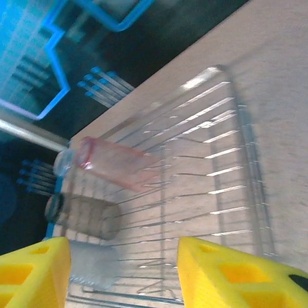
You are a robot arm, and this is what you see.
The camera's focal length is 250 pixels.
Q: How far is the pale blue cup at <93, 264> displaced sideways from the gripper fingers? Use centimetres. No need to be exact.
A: I'd say 5 cm to the left.
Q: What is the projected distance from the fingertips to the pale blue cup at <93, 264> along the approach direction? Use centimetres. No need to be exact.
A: 25 cm ahead.
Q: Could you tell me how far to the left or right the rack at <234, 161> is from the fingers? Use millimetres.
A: Should be 178 mm to the right.
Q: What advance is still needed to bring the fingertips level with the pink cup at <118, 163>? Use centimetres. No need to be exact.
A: I'd say 35 cm.
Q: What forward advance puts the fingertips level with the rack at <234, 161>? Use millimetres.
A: 282 mm from the fingertips.
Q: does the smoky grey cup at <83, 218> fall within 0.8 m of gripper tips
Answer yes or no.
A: yes
